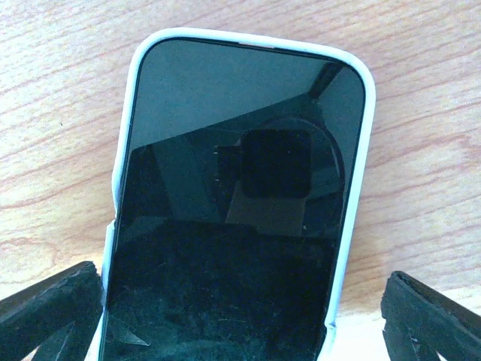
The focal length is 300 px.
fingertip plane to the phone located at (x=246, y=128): 1.8 centimetres
